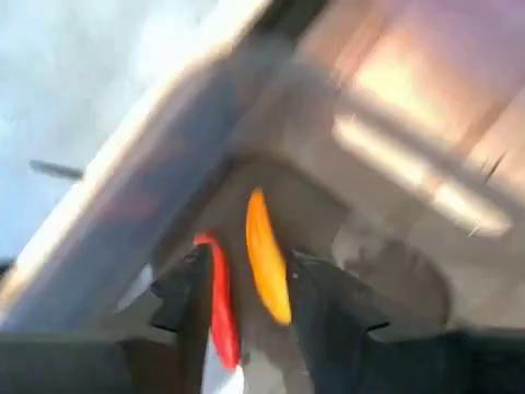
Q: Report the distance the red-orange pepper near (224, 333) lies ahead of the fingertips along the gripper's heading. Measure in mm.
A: Roughly 33 mm ahead of the tips.
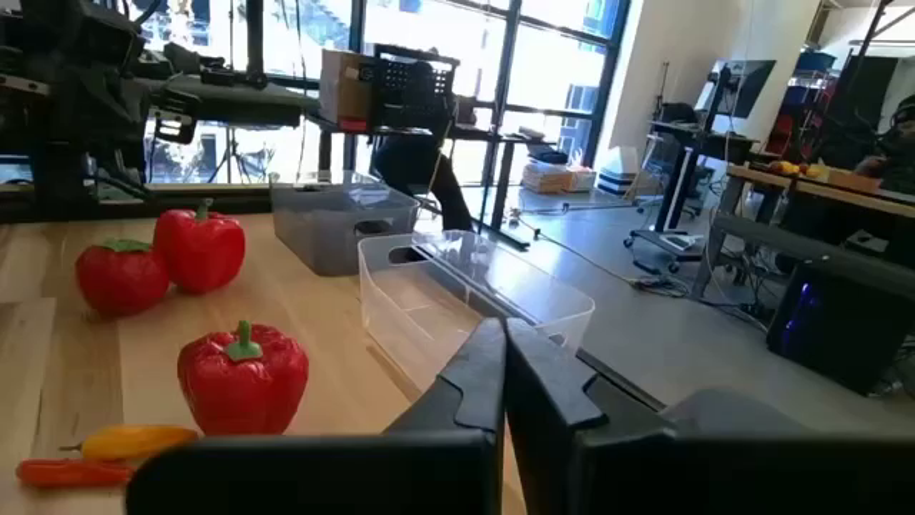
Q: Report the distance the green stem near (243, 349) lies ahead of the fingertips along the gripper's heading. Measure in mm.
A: Roughly 141 mm ahead of the tips.
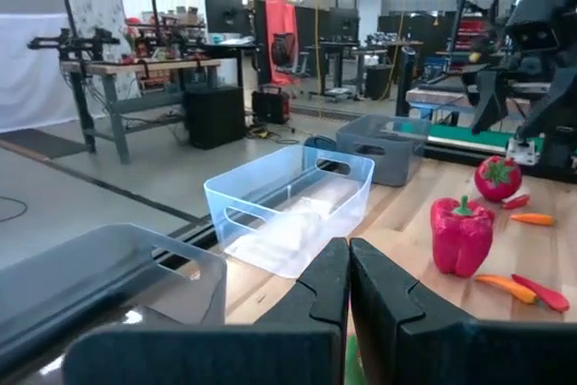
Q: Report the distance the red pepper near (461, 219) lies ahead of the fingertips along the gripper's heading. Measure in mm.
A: Roughly 219 mm ahead of the tips.
